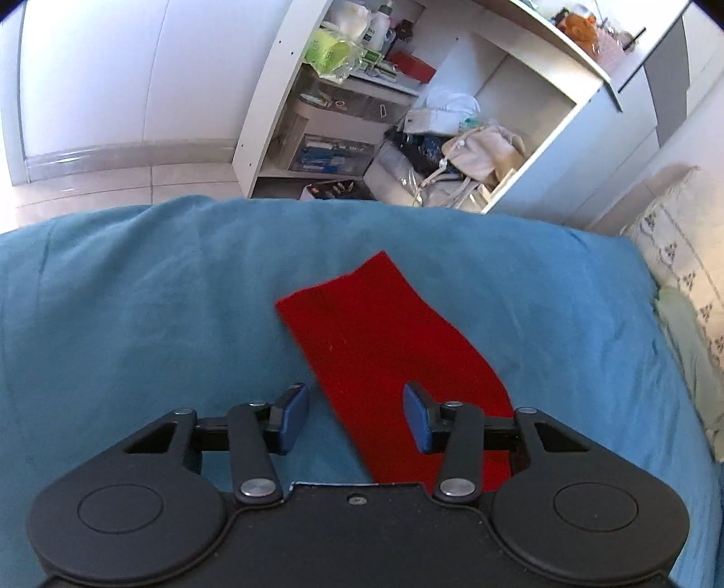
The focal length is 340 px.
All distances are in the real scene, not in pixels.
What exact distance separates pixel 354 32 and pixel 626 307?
745mm

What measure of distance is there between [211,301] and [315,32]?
61.5cm

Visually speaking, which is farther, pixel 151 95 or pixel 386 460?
pixel 151 95

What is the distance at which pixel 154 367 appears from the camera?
0.488ft

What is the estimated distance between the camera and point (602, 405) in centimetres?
30.6

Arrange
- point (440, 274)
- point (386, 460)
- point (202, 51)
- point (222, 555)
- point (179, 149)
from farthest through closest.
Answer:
point (179, 149) → point (202, 51) → point (440, 274) → point (386, 460) → point (222, 555)

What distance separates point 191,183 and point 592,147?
1.040 m

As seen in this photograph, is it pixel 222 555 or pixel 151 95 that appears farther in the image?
pixel 151 95

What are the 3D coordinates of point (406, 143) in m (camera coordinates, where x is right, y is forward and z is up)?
(0.117, 0.766, 0.434)

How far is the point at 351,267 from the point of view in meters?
0.224

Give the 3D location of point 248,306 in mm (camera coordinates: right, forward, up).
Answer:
(-65, 187, 5)

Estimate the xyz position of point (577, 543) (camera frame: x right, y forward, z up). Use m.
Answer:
(0.038, 0.039, -0.039)

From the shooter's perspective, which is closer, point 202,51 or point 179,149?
point 202,51

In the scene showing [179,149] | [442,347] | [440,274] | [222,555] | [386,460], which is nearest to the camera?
[222,555]

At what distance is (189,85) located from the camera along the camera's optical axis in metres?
0.608

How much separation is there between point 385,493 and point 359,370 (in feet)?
0.410

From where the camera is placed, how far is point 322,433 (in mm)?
167

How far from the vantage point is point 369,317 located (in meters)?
0.204

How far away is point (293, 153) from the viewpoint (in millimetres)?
725

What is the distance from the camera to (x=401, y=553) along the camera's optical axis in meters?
0.045

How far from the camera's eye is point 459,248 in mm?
288

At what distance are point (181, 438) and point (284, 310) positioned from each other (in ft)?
0.378

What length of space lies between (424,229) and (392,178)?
0.620 m
